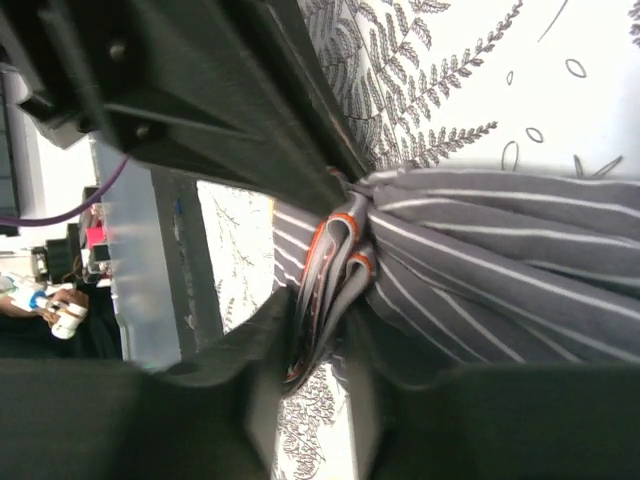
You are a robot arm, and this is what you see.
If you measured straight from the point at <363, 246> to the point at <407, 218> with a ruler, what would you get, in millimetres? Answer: ~16 millimetres
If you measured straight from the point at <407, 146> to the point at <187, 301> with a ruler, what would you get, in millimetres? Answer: ~265 millimetres
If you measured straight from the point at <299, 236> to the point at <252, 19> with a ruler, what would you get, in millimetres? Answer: ~66 millimetres
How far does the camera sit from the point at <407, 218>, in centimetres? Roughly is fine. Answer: ~12 centimetres
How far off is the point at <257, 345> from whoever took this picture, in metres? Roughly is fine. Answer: ~0.09 metres
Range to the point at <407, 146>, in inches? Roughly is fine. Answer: ~5 inches
